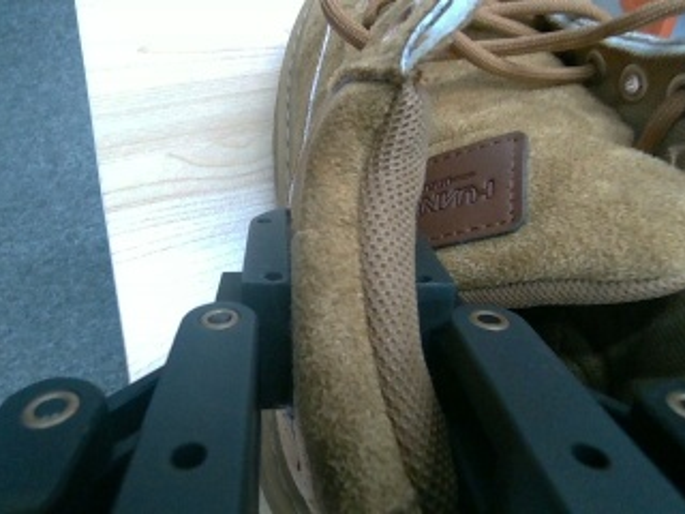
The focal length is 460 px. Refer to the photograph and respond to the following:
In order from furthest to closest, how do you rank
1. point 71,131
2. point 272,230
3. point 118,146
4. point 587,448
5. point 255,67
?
1. point 71,131
2. point 255,67
3. point 118,146
4. point 272,230
5. point 587,448

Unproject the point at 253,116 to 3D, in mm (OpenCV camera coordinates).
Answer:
(-44, -68, 222)

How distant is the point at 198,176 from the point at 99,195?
0.73 metres

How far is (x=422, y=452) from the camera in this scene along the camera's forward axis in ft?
0.23

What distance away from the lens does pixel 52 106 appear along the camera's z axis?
2.806 ft

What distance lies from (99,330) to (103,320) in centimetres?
1.9

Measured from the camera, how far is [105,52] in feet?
0.72

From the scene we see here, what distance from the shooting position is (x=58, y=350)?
0.73m

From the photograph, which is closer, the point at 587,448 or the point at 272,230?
the point at 587,448

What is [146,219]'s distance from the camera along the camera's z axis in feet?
0.65

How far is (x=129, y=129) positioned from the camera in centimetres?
20.9

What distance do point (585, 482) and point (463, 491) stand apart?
22mm

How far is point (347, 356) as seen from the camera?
72 mm

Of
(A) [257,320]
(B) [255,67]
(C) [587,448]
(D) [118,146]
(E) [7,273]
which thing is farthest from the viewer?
(E) [7,273]

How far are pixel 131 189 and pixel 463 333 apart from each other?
0.574 feet

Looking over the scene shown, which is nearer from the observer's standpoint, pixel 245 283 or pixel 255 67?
pixel 245 283

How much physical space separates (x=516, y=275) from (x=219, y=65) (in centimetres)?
18.6

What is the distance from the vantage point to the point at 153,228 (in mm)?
197

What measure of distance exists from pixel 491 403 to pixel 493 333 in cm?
1.5

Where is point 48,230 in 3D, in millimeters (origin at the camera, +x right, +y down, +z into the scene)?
(-531, -48, 785)

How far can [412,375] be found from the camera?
0.238 feet

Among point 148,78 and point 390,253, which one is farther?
point 148,78

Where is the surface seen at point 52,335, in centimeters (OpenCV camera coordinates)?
(-49.1, 13.3, 73.8)
